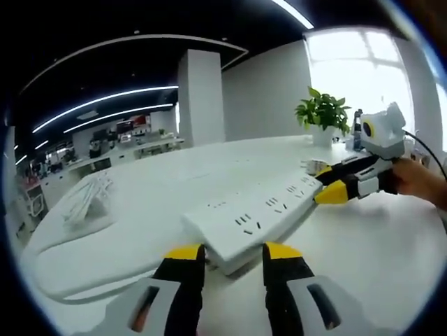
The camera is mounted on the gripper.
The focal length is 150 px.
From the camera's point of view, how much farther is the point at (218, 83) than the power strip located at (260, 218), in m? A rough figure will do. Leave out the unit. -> 2.7
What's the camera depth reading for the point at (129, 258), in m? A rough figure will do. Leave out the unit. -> 0.1
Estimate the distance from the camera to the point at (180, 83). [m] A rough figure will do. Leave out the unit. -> 2.7
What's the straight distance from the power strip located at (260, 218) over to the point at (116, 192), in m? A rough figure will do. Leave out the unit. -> 0.3
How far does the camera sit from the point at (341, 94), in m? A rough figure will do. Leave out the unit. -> 1.5
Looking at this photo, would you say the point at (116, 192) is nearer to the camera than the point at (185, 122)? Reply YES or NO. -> YES.
